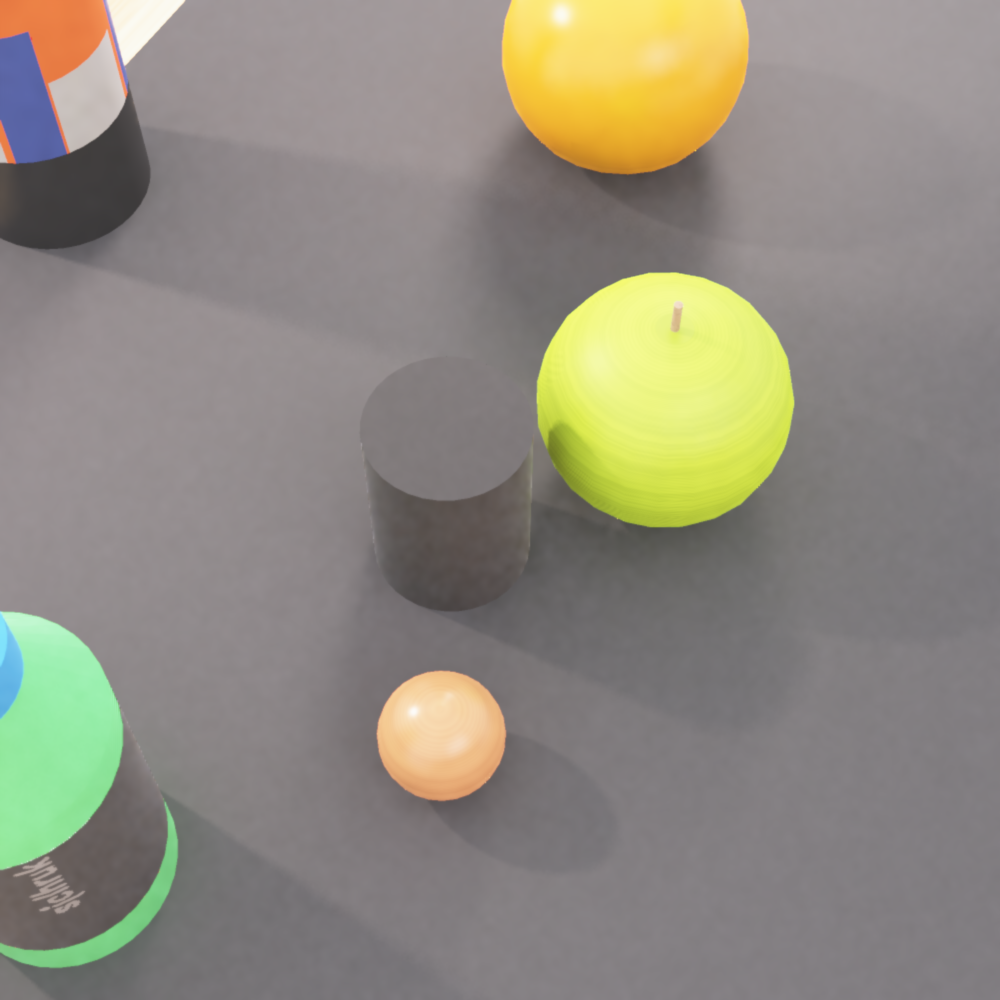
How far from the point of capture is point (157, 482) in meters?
0.481

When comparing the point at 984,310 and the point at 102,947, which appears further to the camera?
the point at 984,310

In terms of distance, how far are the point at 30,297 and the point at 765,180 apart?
0.244 m

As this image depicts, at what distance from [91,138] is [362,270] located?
9.3cm

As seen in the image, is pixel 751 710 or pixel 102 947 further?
pixel 751 710

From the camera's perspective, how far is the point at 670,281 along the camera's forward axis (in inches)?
17.44

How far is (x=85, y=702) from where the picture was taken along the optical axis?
0.344 meters

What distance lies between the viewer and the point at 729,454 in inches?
16.86

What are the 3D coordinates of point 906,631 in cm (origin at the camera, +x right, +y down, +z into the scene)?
(11.4, 3.7, 45.6)

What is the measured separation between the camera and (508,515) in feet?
1.401

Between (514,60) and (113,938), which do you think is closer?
(113,938)

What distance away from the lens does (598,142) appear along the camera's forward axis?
1.663 feet

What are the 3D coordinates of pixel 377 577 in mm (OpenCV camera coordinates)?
(-35, 22, 464)

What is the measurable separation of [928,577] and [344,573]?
6.58 inches

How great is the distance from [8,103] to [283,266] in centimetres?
9.8

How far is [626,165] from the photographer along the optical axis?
1.696 ft

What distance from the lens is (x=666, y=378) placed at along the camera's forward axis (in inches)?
16.64

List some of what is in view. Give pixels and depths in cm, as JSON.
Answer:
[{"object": "ball", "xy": [441, 735], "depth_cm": 40.5}]
